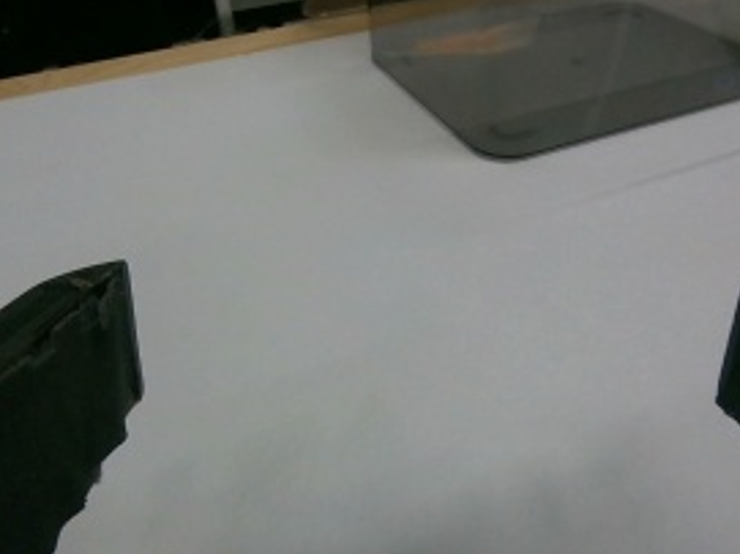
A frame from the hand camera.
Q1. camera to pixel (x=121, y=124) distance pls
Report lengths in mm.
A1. 344 mm

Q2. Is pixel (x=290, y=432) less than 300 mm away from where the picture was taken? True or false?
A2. True

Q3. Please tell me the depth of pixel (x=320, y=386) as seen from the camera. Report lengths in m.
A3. 0.197 m

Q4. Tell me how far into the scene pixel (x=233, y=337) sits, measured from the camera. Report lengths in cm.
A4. 21.5 cm

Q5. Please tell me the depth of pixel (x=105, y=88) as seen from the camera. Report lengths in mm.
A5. 381 mm

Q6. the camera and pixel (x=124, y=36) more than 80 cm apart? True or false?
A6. True

